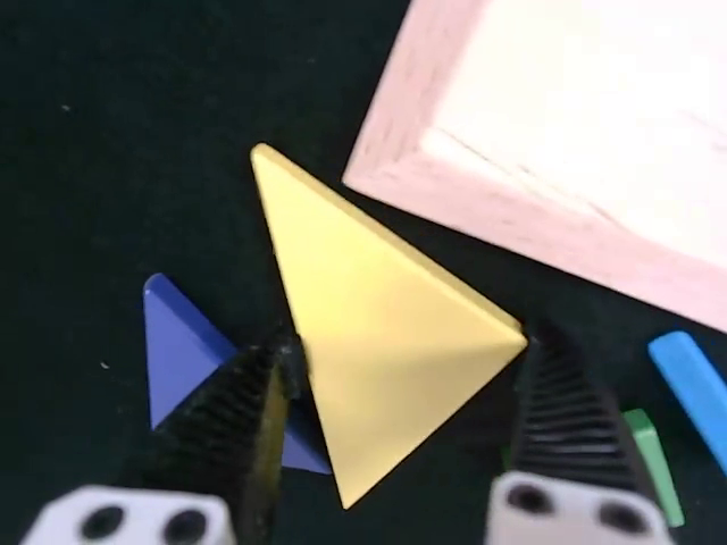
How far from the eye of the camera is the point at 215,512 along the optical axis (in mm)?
74

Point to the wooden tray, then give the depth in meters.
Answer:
[612,81], 0.092 meters

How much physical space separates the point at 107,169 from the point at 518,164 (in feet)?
0.265

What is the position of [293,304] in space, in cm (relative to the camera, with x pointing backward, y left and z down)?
(-11.5, 1.4, 0.9)

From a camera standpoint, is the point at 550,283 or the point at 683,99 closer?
the point at 683,99

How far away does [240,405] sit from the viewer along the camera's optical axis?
0.322 ft

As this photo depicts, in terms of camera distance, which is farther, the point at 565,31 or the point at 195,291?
the point at 195,291

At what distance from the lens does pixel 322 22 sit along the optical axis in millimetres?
91

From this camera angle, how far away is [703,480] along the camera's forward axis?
141 mm

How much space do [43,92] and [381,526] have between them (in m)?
0.142

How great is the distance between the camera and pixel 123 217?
108 mm

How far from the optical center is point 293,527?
0.156m

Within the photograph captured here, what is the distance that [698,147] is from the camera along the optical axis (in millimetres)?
98

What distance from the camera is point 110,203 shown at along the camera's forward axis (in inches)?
4.18

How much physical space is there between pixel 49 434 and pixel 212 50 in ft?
0.357

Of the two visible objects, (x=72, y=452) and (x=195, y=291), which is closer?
(x=195, y=291)

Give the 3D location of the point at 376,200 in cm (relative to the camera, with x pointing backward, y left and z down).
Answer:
(-10.6, -0.4, -1.3)

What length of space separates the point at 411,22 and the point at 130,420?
11.6 cm
